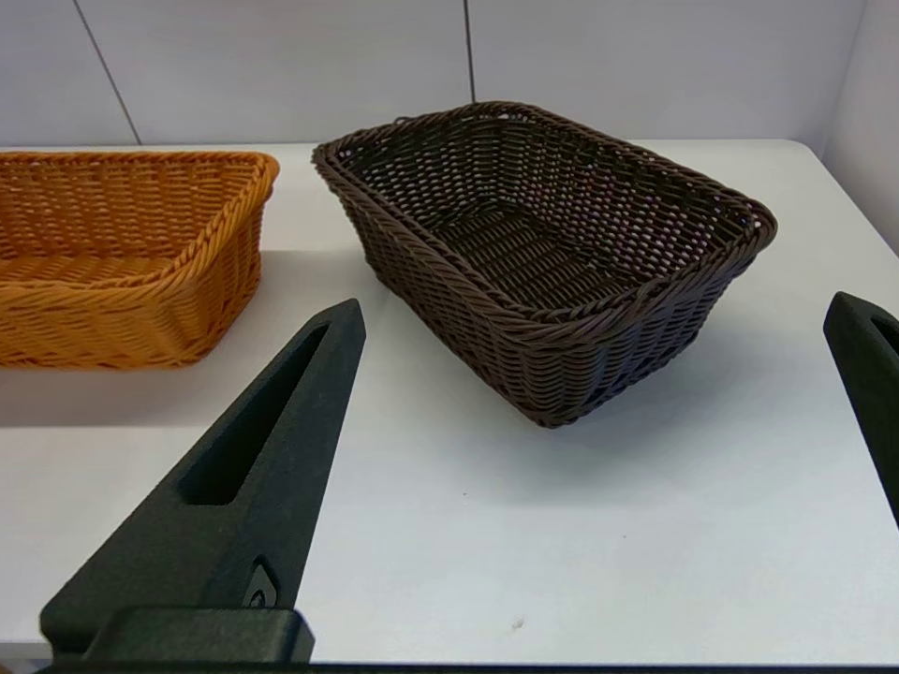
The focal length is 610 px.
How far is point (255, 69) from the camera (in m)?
0.66
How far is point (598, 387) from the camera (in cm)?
35.5
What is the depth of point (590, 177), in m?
0.47
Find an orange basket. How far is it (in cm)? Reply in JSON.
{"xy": [95, 242], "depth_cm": 51.3}
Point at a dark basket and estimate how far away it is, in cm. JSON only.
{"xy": [518, 347], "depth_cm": 31.4}
